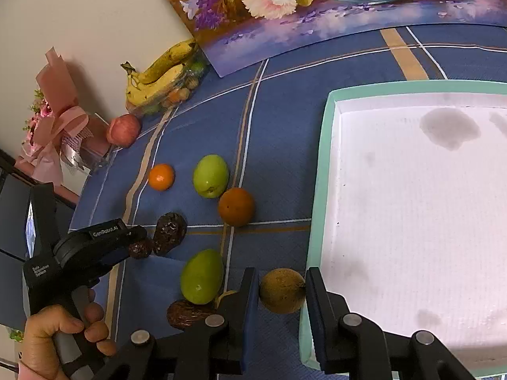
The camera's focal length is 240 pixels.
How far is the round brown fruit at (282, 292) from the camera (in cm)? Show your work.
Physical size ≈ 2.5 cm
Edge pixels: (282, 267), (282, 314)
Size in pixels = 314 - 267 = 47 px
Depth = focal length × physical size / size in pixels = 240 × 2.5 / 47 = 12.8 cm
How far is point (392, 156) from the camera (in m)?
0.187
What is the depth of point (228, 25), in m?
0.303
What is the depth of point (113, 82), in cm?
46.9
